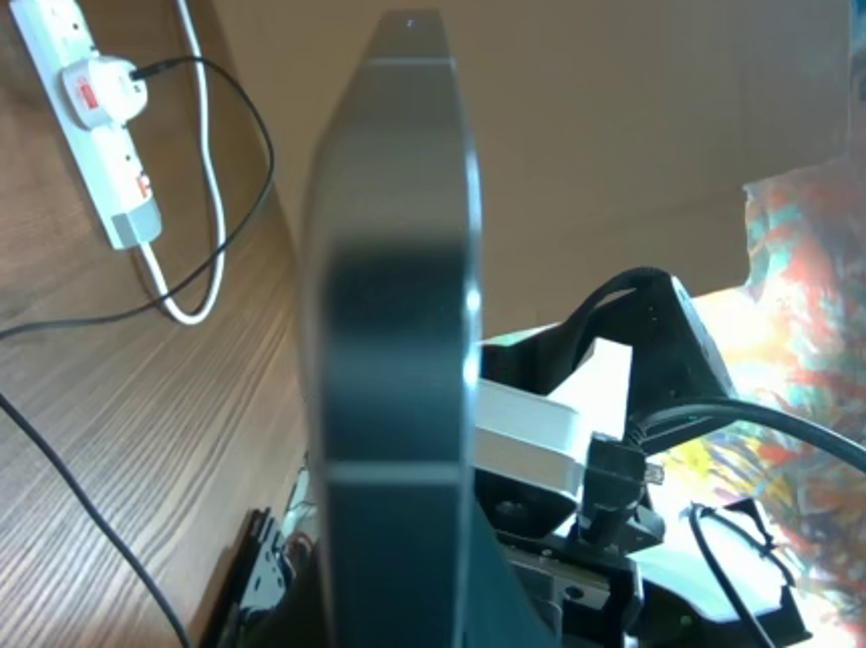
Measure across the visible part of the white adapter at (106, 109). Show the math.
Physical span ≈ 6.9 cm
Endpoints: (63, 128), (146, 92)
Apparent span = √((146 - 63)² + (128 - 92)²) = 90 px
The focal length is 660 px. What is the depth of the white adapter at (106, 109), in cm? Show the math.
Distance from the camera = focal length × physical span / apparent span = 660 × 6.9 / 90 = 50.6 cm
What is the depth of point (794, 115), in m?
0.889
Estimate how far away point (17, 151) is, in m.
0.454
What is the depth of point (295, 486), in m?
0.817
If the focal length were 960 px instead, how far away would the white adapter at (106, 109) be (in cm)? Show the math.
Distance from the camera = focal length × physical span / apparent span = 960 × 6.9 / 90 = 73.6 cm
